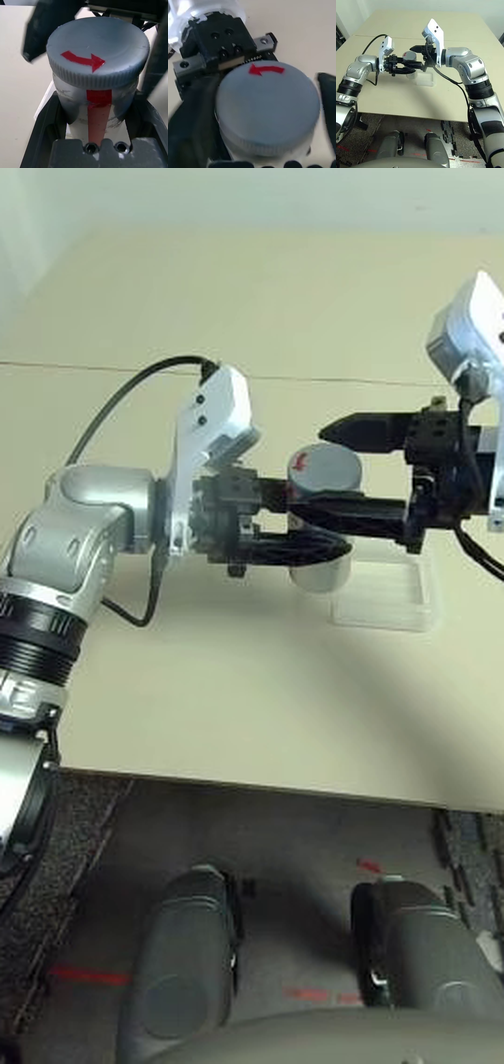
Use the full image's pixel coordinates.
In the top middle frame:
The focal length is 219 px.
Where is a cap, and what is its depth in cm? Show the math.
Pixel: (267, 102)
Endpoints: (215, 112), (319, 112)
Span in the image = 319 − 215 = 104 px
Actual span ≈ 5.0 cm
Depth = focal length × actual span ÷ span in the image = 219 × 5.0 ÷ 104 = 10.5 cm
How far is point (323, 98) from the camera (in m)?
0.11
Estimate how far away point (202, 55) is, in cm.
15.6
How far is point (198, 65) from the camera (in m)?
0.16
